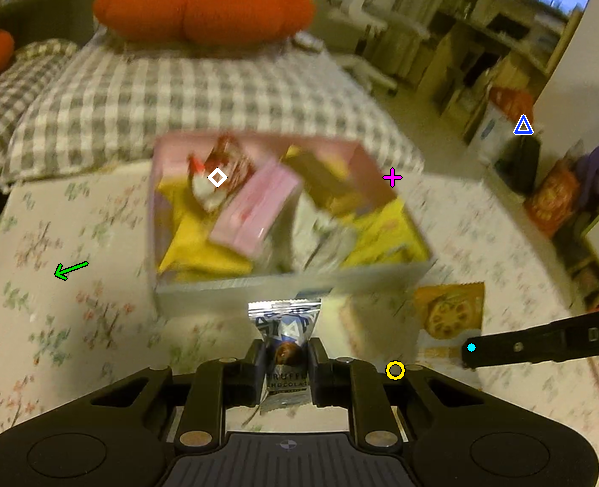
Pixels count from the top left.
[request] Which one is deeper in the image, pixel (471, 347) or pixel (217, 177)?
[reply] pixel (217, 177)
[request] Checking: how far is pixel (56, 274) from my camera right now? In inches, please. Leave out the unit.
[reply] 8.5
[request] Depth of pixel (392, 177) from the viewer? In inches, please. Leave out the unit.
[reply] 17.9
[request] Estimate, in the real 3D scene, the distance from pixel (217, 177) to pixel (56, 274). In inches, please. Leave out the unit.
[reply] 6.7
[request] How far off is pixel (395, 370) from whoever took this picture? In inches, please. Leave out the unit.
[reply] 10.0
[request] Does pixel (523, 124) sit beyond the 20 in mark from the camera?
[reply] yes
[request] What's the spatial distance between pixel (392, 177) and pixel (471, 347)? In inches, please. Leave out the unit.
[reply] 13.7
